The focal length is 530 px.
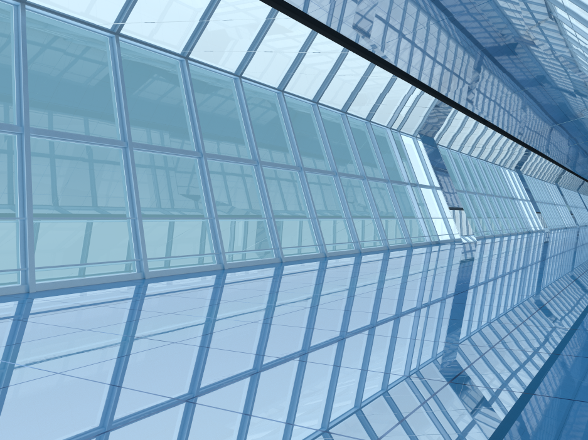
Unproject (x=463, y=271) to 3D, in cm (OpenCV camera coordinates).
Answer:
(287, 81, 978)

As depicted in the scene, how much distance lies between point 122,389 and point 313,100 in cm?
1377

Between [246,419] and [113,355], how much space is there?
1.58m

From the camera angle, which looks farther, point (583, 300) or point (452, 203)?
point (452, 203)

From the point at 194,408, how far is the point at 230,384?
0.40 m

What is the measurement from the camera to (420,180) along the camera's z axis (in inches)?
856

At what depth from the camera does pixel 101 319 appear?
17.8 ft

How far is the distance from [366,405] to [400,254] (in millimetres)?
12470

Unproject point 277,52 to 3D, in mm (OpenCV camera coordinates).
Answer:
(-315, -3034, 9589)

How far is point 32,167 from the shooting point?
180ft

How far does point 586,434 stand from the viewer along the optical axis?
2522 millimetres

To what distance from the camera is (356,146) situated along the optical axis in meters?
18.2

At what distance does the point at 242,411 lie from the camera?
9.33 ft

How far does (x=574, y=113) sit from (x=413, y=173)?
679cm

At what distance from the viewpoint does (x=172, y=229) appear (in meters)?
48.8

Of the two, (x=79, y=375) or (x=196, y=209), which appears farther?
(x=196, y=209)

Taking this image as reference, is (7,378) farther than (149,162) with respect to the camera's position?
No

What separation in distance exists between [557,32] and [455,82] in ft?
7.77

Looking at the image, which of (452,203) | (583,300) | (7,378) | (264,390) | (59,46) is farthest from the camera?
(59,46)

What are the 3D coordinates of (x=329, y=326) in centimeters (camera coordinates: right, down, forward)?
(29, 83, 491)

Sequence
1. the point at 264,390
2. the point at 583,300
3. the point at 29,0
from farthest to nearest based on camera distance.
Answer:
the point at 29,0, the point at 583,300, the point at 264,390

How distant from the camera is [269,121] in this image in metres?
44.0

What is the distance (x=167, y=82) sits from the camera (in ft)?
166
